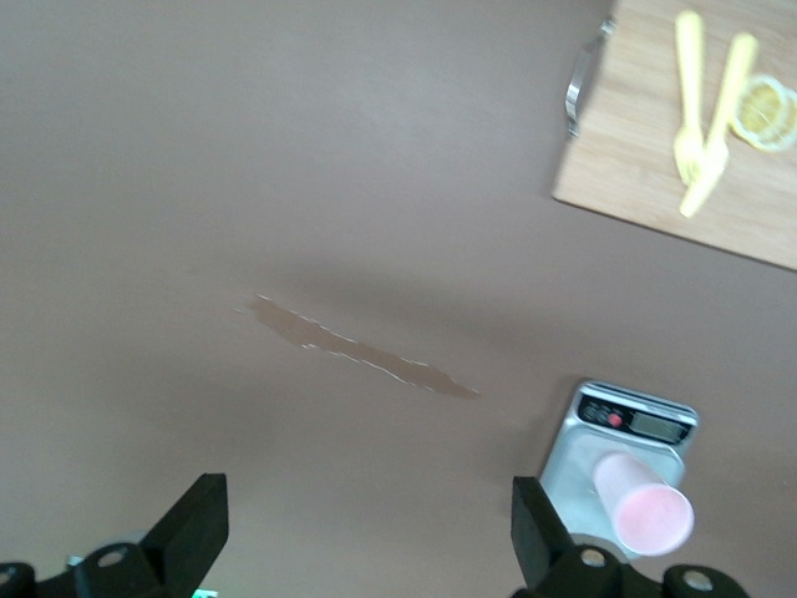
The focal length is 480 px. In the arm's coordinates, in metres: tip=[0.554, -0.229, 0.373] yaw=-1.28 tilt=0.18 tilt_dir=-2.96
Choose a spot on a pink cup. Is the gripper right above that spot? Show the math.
Pink cup: at (651, 516)
Spot straight below the gripper: (399, 269)
Offset right in the image ≈ 0.244 m
Offset up in the image ≈ -0.220 m
Image right, in the arm's axes = (cos(yaw), sin(yaw)) = (cos(-1.28), sin(-1.28)) = (0.287, -0.958)
Image up, in the arm's axes = (-sin(yaw), cos(yaw)) = (0.958, 0.287)
Move = offset right * image right + offset up * image up = 0.244 * (0.287, -0.958) + (-0.220) * (0.958, 0.287) = (-0.141, -0.297) m
New position = tip + move = (0.554, -0.229) + (-0.141, -0.297) = (0.413, -0.526) m
Distance to move = sqrt((-0.141)^2 + (-0.297)^2) = 0.329 m
Lined up (within 0.02 m)? 0.329 >= 0.02, so no
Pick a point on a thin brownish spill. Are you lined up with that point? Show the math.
Thin brownish spill: at (300, 330)
Spot straight below the gripper: (399, 269)
Offset right in the image ≈ -0.114 m
Offset up in the image ≈ -0.069 m
Image right, in the arm's axes = (cos(yaw), sin(yaw)) = (cos(-1.28), sin(-1.28)) = (0.287, -0.958)
Image up, in the arm's axes = (-sin(yaw), cos(yaw)) = (0.958, 0.287)
Move = offset right * image right + offset up * image up = -0.114 * (0.287, -0.958) + (-0.069) * (0.958, 0.287) = (-0.099, 0.089) m
New position = tip + move = (0.554, -0.229) + (-0.099, 0.089) = (0.455, -0.140) m
Distance to move = sqrt((-0.099)^2 + 0.089^2) = 0.133 m
Lined up (within 0.02 m)? 0.133 >= 0.02, so no
